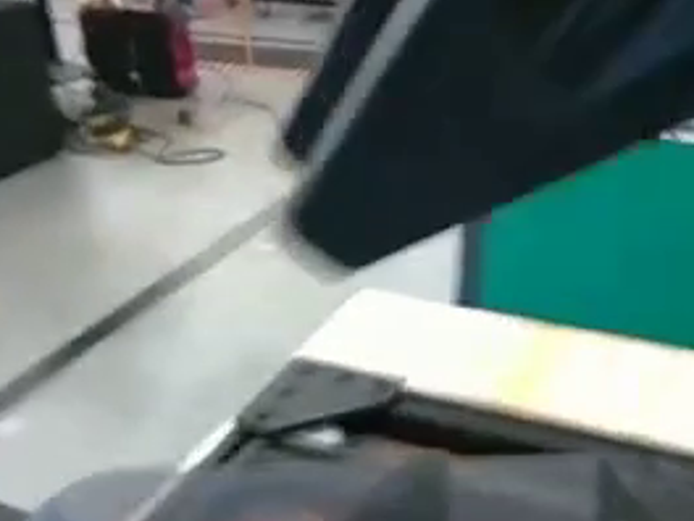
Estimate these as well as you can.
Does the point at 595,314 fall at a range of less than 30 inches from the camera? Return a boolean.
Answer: false
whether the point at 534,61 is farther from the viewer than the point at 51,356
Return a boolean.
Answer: false
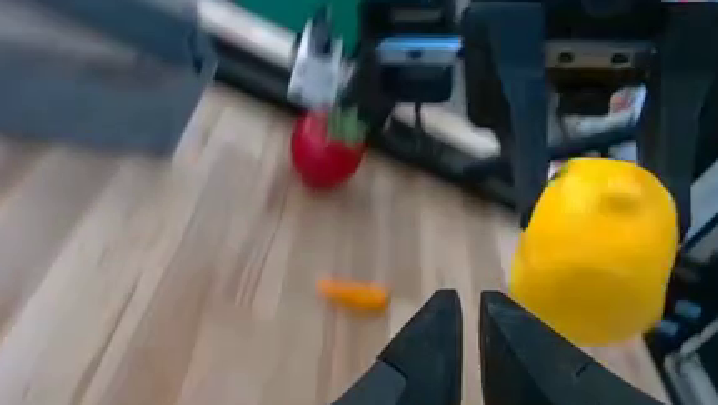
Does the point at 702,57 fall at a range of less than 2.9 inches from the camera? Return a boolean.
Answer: false
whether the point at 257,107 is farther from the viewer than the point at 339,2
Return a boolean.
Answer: false
